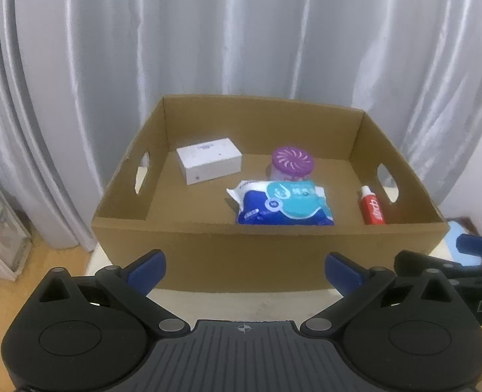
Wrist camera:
Input: Is the purple-lidded jar seen at x=292, y=162 set back farther from the camera than the open cardboard box seen at x=212, y=245? Yes or no?
Output: yes
Input: Tell me the distance from the viewpoint to the red toothpaste tube seen at x=372, y=209. I need it in centimeters.
Output: 33.8
Input: Say how far the open cardboard box seen at x=212, y=245 is from the purple-lidded jar seen at x=292, y=162. I need it in centimeters.
Output: 20.7
Input: Is it the white carton seen at x=209, y=160 or the spot at pixel x=242, y=270 that's farther from the camera?
Output: white carton seen at x=209, y=160
Input: What distance separates the spot at pixel x=373, y=141 from the camera (centimeters)?
Output: 37.1
Input: the spot at pixel x=400, y=208 vs the spot at pixel x=77, y=148, which is further away
Output: spot at pixel x=77, y=148
Input: Tell me how far it is between the white carton seen at x=209, y=160 and the red toothpaste tube seen at x=372, y=209. I need it in centimeters.
Output: 25.8
Input: Any idea how far the spot at pixel x=171, y=99 is from the spot at pixel x=77, y=148 (centimeters)?
Output: 26.7
